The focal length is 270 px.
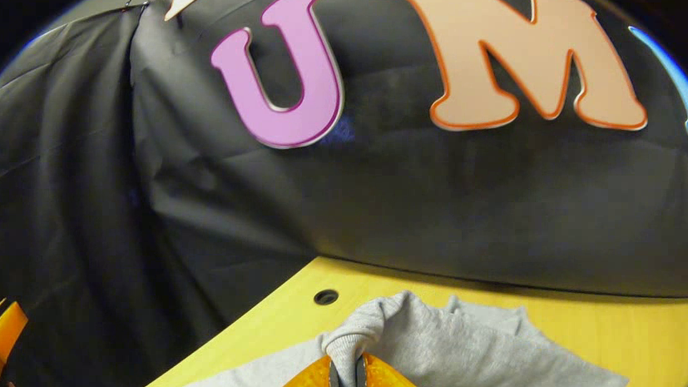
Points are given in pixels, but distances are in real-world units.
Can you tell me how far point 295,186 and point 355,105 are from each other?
0.658 feet

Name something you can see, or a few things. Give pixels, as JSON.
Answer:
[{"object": "yellow wooden worktop", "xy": [641, 327]}, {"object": "grey sweatshirt", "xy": [475, 369]}]

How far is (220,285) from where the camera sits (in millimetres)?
644

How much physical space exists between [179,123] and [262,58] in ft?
0.776

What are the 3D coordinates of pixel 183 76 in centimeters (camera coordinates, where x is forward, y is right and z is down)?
(41.6, -31.0, -28.4)

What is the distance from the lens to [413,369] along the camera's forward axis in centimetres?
14.1

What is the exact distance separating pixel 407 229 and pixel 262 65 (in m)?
0.404

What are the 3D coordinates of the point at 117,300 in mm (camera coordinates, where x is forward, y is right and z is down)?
(586, -770, 351)

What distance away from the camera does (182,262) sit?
24.67 inches

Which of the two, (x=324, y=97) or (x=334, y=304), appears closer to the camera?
(x=324, y=97)

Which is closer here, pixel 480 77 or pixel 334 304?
pixel 480 77

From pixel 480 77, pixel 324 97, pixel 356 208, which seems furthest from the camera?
pixel 356 208

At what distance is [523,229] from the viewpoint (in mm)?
375

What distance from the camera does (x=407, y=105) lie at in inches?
14.42

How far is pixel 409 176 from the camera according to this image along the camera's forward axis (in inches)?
16.26

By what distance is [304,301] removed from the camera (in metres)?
0.533

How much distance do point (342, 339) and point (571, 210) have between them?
1.402ft

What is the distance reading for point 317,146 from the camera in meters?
0.435
